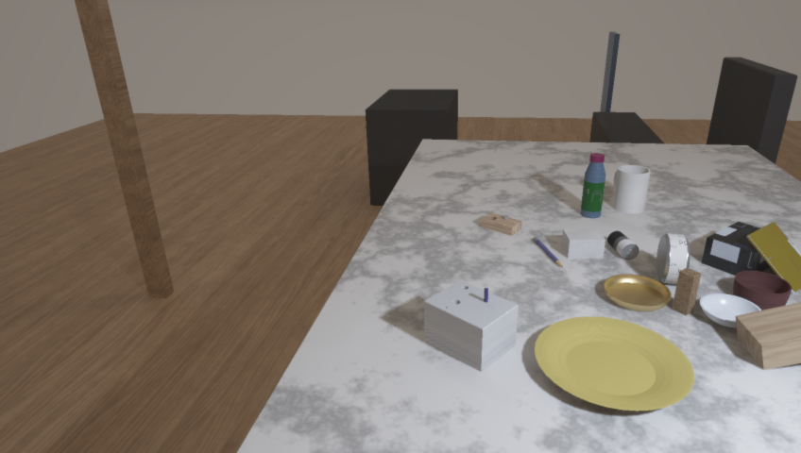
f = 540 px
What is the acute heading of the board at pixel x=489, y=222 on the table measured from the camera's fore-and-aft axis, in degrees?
48

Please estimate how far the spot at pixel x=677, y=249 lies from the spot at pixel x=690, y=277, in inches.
3.2

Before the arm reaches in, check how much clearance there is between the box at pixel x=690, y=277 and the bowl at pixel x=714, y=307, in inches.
0.2

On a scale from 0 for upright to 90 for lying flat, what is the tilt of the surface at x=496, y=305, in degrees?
90

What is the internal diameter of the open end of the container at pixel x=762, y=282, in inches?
2.8

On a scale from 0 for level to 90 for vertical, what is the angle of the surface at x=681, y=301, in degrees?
90

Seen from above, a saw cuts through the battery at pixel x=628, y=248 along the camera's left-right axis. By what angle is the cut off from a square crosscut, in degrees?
5

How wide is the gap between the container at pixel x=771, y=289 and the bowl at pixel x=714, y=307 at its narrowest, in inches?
0.7

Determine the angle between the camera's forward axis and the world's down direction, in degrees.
66

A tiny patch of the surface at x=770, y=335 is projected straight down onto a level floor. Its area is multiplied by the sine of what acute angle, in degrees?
74

